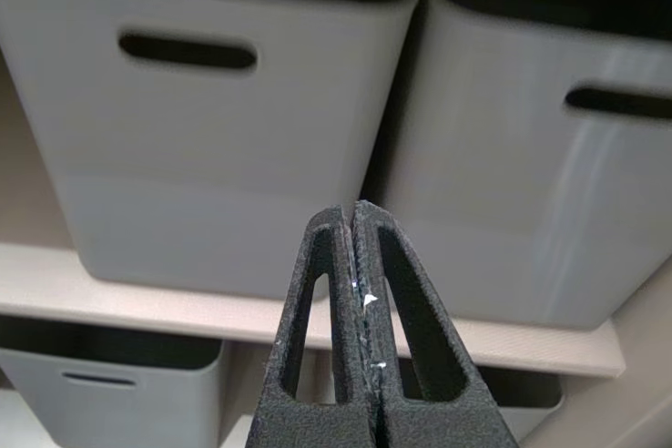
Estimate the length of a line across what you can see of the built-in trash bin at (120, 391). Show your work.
True size ≈ 23.6 cm
Opposite edges: (9, 379), (220, 403)
Size in the image = √((220 − 9)² + (403 − 379)²) = 212 px
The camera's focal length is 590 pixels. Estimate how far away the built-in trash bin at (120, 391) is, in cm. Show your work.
Depth = focal length × true size ÷ size in the image = 590 × 23.6 ÷ 212 = 65.7 cm
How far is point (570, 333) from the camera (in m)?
0.556
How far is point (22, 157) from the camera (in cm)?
63.6
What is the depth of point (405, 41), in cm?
36.8
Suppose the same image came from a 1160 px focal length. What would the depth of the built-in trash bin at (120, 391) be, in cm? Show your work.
Depth = focal length × true size ÷ size in the image = 1160 × 23.6 ÷ 212 = 129.1 cm
